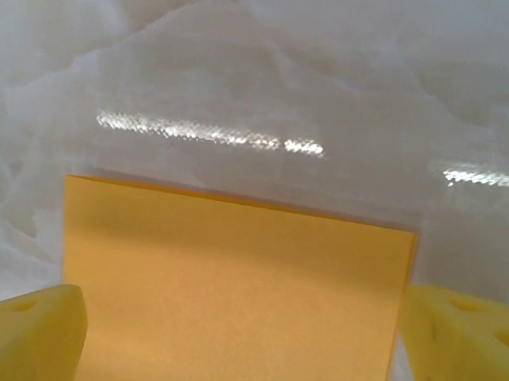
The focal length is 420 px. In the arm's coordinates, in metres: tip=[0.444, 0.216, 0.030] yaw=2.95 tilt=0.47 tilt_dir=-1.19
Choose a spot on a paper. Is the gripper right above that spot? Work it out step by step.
Paper: at (232, 292)
Where the gripper would land: (262, 275)
Error right in the image ~ -0.009 m
Error up in the image ~ -0.006 m
Image right, in the arm's axes = (cos(yaw), sin(yaw)) = (cos(2.95), sin(2.95)) = (-0.982, 0.190)
Image up, in the arm's axes = (-sin(yaw), cos(yaw)) = (-0.190, -0.982)
Move = error right * image right + error up * image up = -0.009 * (-0.982, 0.190) + (-0.006) * (-0.190, -0.982) = (0.010, 0.004) m
Target = tip + move = (0.444, 0.216) + (0.010, 0.004) = (0.454, 0.220) m
Length of the move = sqrt(0.010**2 + 0.004**2) = 0.011 m
Lined up (within 0.02 m)? 0.011 < 0.02, so yes
